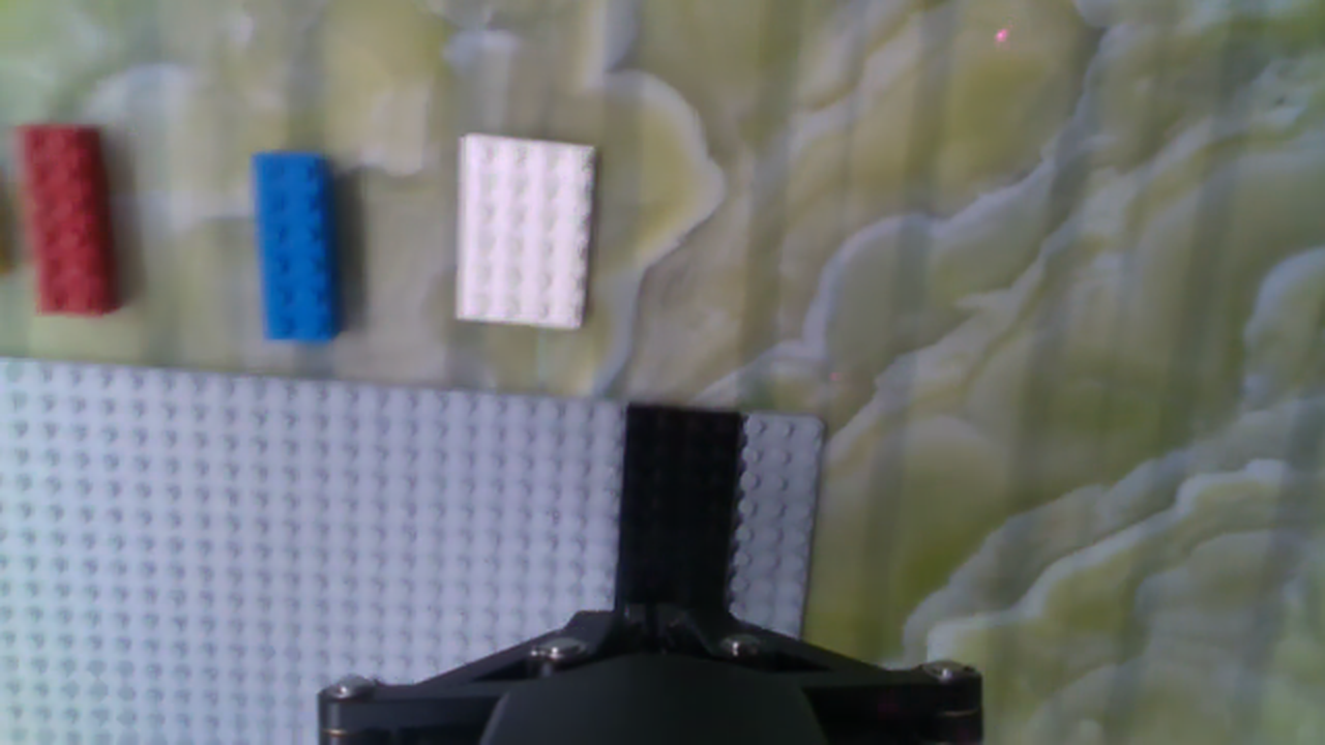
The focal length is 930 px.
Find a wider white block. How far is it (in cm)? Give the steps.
Position in the image: (526, 176)
Opposite edges: (518, 324), (528, 142)
Size in the image = √((528 - 518)² + (324 - 142)²) = 182 px
Real size ≈ 4.7 cm
Distance = focal length · real size / size in the image = 930 · 4.7 / 182 = 24.0 cm
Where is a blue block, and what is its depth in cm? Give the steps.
Position in the image: (292, 174)
Opposite edges: (290, 153), (303, 339)
Size in the image = √((303 - 290)² + (339 - 153)²) = 186 px
Real size ≈ 4.6 cm
Distance = focal length · real size / size in the image = 930 · 4.6 / 186 = 23.0 cm
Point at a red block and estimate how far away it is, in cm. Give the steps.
Position in the image: (67, 189)
Opposite edges: (60, 128), (76, 313)
Size in the image = √((76 - 60)² + (313 - 128)²) = 186 px
Real size ≈ 4.6 cm
Distance = focal length · real size / size in the image = 930 · 4.6 / 186 = 23.0 cm
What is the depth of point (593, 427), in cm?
25.8
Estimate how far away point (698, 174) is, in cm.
24.5
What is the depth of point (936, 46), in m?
0.240
